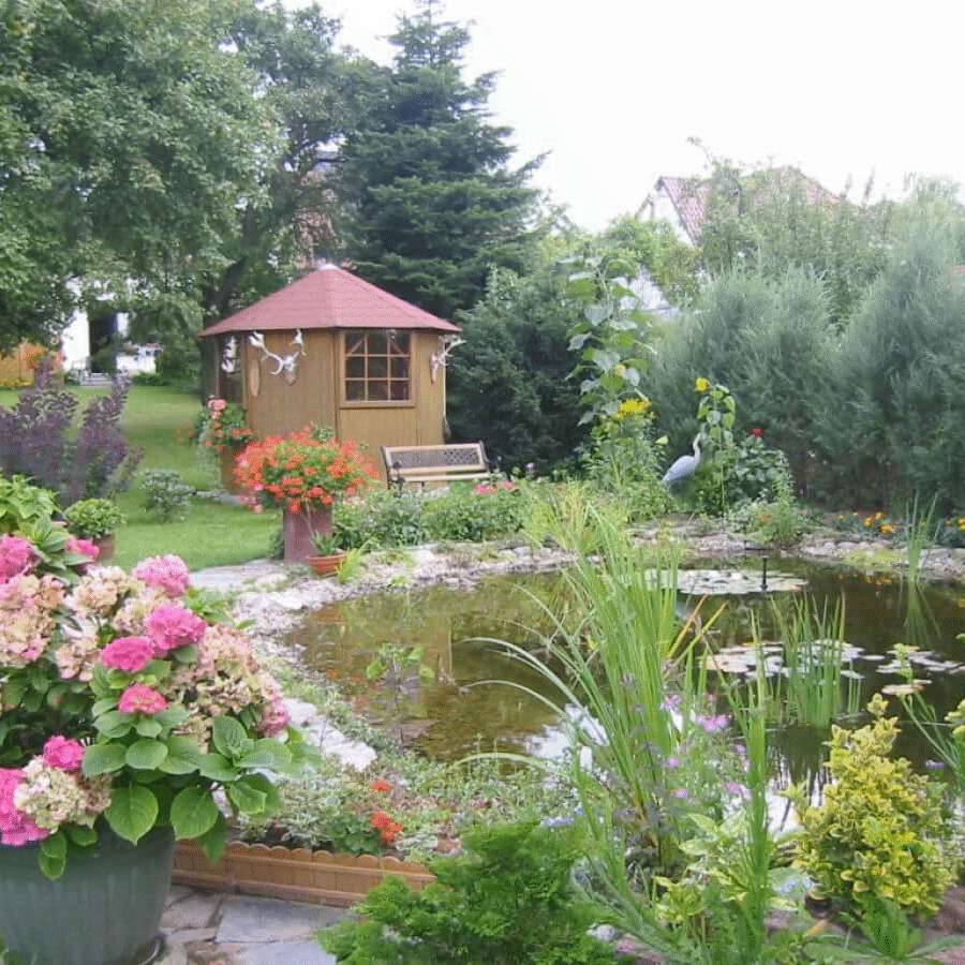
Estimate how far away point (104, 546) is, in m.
8.086
